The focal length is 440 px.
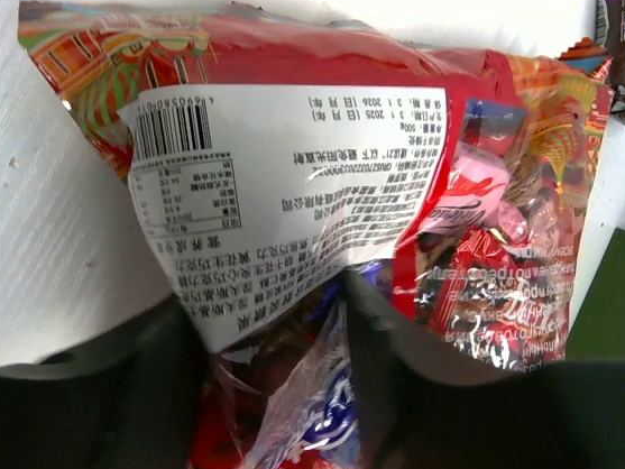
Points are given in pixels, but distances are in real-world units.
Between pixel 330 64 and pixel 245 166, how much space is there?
37mm

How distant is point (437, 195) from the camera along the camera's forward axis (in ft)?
0.440

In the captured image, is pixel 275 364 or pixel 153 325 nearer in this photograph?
pixel 153 325

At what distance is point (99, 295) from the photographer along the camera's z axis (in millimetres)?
143

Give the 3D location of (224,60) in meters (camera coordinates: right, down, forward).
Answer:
(-0.020, -0.039, 0.098)

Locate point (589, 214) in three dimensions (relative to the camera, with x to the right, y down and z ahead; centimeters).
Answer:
(17.2, -1.2, 27.7)

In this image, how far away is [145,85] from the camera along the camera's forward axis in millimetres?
92

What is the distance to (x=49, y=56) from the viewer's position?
95mm

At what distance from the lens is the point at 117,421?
64 millimetres

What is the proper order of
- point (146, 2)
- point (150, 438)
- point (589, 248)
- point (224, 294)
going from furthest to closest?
point (589, 248)
point (146, 2)
point (224, 294)
point (150, 438)

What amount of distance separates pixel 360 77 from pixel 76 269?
105mm

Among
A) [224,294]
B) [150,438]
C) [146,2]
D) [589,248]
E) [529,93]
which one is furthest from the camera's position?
[589,248]

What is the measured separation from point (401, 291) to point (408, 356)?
0.188 feet

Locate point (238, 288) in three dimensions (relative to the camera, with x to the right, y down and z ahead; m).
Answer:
(-0.017, 0.013, 0.102)

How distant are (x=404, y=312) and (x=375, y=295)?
21 mm

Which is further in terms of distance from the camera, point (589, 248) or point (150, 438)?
point (589, 248)

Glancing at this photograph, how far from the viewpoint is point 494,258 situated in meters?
0.152

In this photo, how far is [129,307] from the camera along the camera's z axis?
149 mm

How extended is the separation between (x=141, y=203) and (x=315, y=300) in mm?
51

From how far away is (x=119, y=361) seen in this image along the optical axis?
0.235ft

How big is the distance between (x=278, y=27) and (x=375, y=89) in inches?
1.20

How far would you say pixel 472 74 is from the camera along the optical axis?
0.462 ft

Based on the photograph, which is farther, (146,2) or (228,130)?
(146,2)
